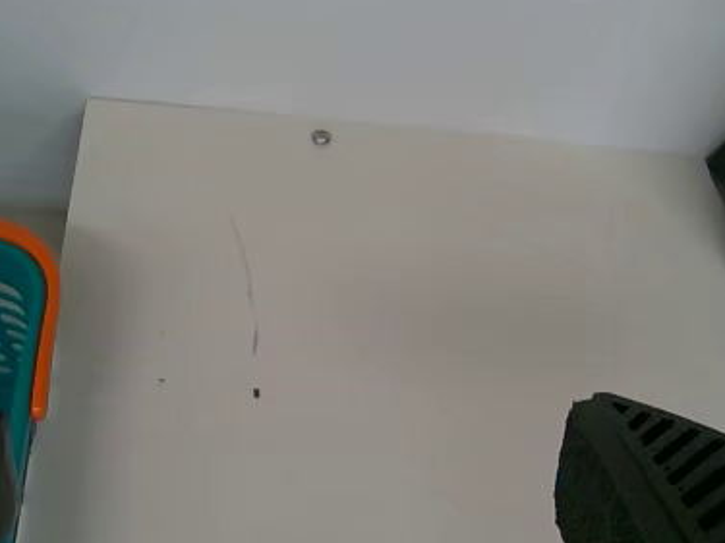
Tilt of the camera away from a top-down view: 33 deg
